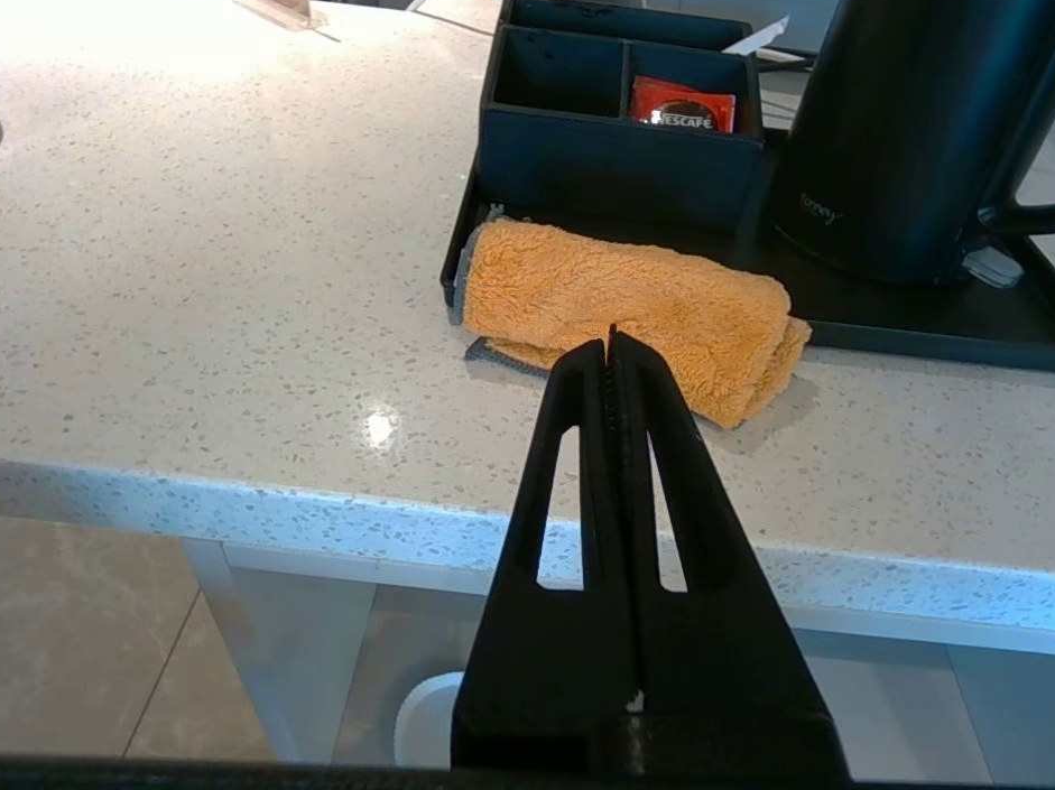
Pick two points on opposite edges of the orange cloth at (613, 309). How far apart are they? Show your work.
Actual size ≈ 15.2 cm
Edge pixels: (469, 263), (793, 367)
Size in pixels = √((793 − 469)² + (367 − 263)²) = 340 px
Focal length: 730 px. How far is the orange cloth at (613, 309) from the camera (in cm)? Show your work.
Depth = focal length × actual size / size in pixels = 730 × 15.2 / 340 = 32.6 cm
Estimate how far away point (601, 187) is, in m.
0.43
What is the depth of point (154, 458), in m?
0.28
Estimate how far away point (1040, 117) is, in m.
0.36
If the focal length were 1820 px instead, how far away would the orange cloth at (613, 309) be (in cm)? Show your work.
Depth = focal length × actual size / size in pixels = 1820 × 15.2 / 340 = 81.4 cm
